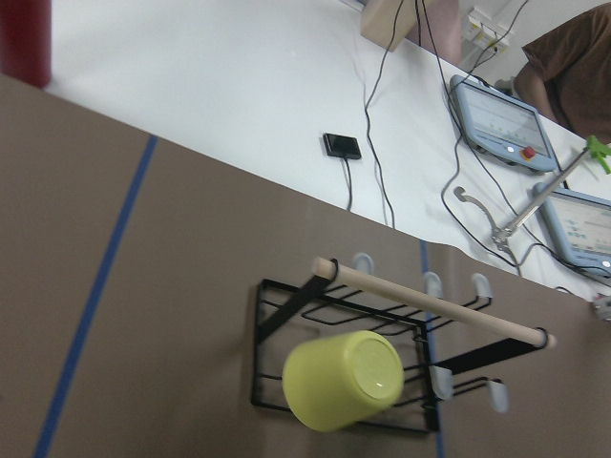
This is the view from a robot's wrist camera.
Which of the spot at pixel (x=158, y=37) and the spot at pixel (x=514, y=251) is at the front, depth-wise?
the spot at pixel (x=158, y=37)
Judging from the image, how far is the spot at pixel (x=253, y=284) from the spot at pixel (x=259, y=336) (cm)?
6.1 centimetres
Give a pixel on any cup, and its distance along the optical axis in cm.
(x=344, y=381), 33.6 centimetres
